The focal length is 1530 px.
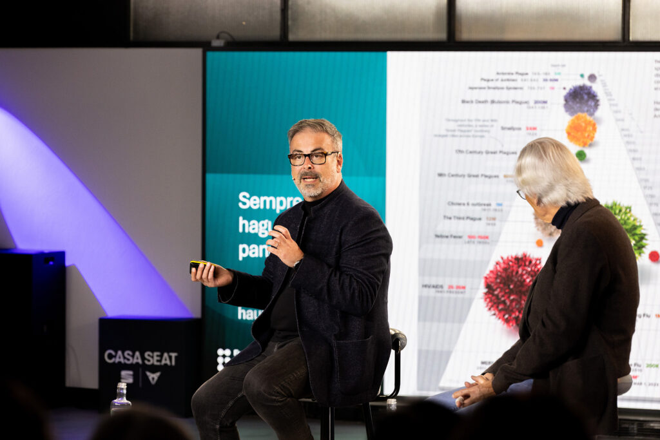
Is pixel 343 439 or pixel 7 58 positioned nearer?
pixel 343 439

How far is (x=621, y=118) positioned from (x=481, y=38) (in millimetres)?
1158

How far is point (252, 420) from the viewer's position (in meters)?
9.20

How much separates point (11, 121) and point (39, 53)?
493 mm

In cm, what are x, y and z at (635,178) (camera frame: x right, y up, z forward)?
(166, 23, 829)

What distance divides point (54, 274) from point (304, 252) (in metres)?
4.39

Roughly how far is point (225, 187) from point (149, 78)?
3.95ft

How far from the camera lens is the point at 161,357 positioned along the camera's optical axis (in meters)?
9.16

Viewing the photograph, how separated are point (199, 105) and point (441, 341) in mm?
2304

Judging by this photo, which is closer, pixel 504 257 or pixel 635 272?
pixel 635 272

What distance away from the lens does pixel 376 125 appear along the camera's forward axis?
8711mm

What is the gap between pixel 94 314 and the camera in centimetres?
995

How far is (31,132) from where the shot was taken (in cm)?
1007

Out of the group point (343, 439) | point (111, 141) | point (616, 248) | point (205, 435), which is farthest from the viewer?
point (111, 141)

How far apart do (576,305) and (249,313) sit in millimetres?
4551

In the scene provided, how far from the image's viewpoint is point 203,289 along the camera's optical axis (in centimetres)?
901

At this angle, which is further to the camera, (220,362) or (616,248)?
(220,362)

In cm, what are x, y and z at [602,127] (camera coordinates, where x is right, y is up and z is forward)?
(149, 50, 837)

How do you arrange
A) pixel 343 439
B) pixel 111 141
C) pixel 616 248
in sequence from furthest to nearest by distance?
pixel 111 141 > pixel 343 439 > pixel 616 248

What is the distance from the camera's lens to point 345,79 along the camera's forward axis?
28.7ft

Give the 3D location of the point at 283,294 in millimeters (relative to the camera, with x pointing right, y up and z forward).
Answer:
(-177, -281, 5809)

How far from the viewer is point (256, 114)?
8.91m

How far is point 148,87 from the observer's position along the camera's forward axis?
9.79 meters
